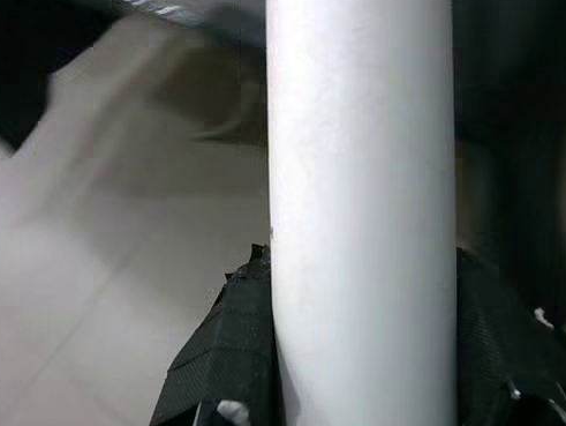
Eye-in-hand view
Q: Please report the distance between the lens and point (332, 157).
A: It's roughly 69 millimeters from the lens.
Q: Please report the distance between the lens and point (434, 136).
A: It's roughly 71 millimeters from the lens.
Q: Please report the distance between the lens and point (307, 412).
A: It's roughly 68 millimeters from the lens.
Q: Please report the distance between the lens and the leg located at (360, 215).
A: It's roughly 67 millimeters from the lens.
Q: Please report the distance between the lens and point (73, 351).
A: It's roughly 934 millimeters from the lens.
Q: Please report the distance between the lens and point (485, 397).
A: It's roughly 61 millimeters from the lens.
